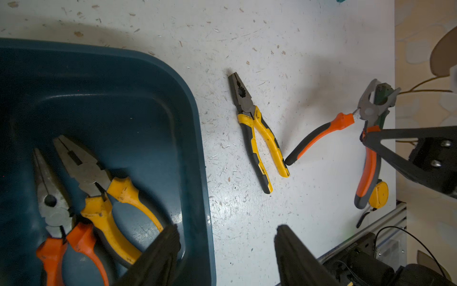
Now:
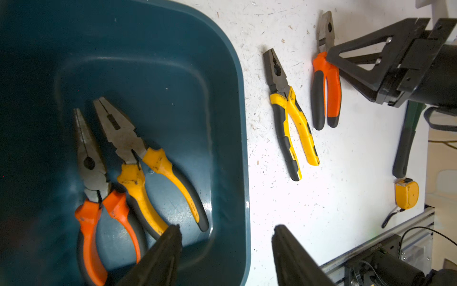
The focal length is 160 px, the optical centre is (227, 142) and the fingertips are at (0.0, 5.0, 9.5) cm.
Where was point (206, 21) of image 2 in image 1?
[157, 63]
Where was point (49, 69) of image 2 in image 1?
[3, 112]
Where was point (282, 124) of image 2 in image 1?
[250, 141]
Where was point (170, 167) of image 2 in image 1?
[136, 195]
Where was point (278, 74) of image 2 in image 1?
[243, 96]
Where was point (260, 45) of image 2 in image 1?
[225, 69]
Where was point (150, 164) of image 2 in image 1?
[114, 195]
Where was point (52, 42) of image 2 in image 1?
[4, 88]
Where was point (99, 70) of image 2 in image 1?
[59, 107]
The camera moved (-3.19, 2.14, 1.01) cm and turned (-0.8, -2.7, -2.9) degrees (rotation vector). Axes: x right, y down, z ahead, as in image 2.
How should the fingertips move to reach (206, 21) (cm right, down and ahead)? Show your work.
Match in image 1: (157, 63)
Lens distortion: small
With the camera's turn undone = (157, 63) rotated by (0.8, 2.7, 2.9) degrees = (169, 58)
Disparity in x = 169 - 206 = -37 px
Pixels from centre = 169 - 227 = -58 px
Depth = (focal length * move right - pixels from centre * move ahead) / disparity = (160 * (-3.19) - (-58) * 1.01) / (-37) = (-510.4 - (-58.58)) / (-37) = -451.82 / (-37) = 12.2 cm
Right of the camera ≈ -1.6 cm
Down from the camera ≈ -8.6 cm
From the fingertips = (right, down, depth) - fingertips = (-1.6, -8.6, 12.2) - (0.0, 5.0, 9.5) = (-1.6, -13.6, 2.7) cm
Between the fingers? no
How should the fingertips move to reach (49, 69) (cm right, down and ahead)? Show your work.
Match in image 1: (3, 112)
Lens distortion: small
With the camera's turn undone = (3, 112) rotated by (0.8, 2.7, 2.9) degrees = (25, 101)
Disparity in y = 101 - 69 = 32 px
Pixels from centre = 101 - 142 = -41 px
Depth = (focal length * move down - pixels from centre * move ahead) / disparity = (160 * 2.14 - (-41) * 1.01) / 32 = (342.4 - (-41.41)) / 32 = 383.81 / 32 = 12.0 cm
Right of the camera ≈ -13.4 cm
Down from the camera ≈ -5.2 cm
From the fingertips = (right, down, depth) - fingertips = (-13.4, -5.2, 12.0) - (0.0, 5.0, 9.5) = (-13.4, -10.2, 2.5) cm
Between the fingers? no
